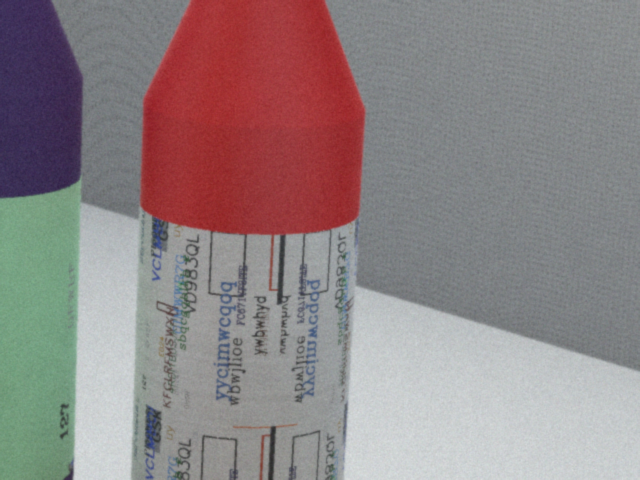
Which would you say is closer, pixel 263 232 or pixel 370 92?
pixel 263 232

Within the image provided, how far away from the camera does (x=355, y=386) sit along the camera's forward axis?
10.703 ft

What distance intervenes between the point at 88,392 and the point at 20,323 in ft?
8.09

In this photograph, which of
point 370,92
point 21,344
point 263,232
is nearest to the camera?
point 263,232

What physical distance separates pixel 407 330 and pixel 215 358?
9.450 ft

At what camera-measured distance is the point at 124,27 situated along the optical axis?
13.573 feet

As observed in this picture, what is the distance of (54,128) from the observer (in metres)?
0.72

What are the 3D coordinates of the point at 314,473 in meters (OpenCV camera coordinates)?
(-0.002, 0.080, 0.714)

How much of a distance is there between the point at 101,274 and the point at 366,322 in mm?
528

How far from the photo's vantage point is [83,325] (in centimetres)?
349.4

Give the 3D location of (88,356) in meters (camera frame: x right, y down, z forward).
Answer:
(-0.373, 0.187, 3.336)

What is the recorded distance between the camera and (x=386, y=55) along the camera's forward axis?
3.68 meters

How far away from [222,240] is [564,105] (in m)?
2.79

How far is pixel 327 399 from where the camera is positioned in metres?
0.71

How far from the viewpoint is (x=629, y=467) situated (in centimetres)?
298.0

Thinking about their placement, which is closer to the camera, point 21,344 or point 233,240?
point 233,240

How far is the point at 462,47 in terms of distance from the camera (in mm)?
3560

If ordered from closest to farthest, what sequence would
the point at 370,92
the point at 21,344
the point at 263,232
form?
the point at 263,232
the point at 21,344
the point at 370,92

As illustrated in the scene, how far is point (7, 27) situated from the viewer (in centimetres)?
70.5

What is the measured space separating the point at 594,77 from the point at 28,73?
273.9 cm

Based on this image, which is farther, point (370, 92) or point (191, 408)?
point (370, 92)

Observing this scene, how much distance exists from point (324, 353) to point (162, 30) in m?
3.40

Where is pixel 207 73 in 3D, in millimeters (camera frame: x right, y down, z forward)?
(-37, -54, 677)
